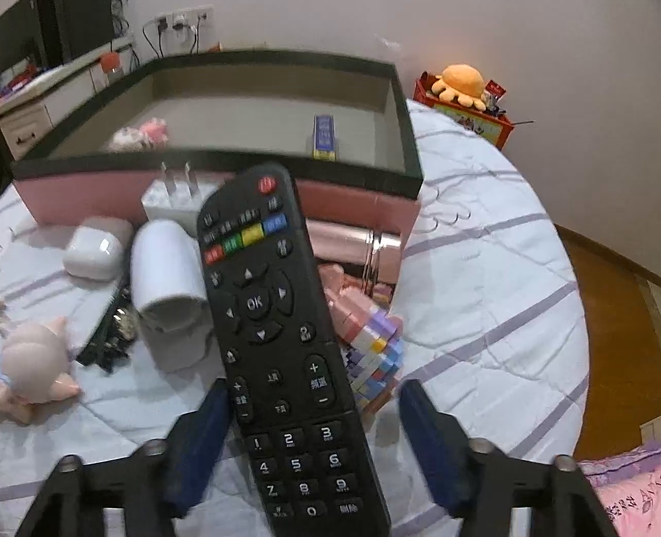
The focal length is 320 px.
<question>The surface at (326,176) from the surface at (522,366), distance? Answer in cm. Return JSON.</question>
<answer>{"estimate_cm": 14.1}</answer>
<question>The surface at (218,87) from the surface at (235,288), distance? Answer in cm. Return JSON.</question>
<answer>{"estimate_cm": 31.1}</answer>
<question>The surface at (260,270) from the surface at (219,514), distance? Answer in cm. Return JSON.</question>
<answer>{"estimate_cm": 9.4}</answer>
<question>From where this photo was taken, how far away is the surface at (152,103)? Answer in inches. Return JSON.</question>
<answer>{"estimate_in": 11.8}</answer>
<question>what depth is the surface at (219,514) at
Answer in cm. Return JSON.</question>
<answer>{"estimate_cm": 8.7}</answer>
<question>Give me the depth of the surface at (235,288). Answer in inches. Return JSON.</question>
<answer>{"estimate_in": 4.2}</answer>
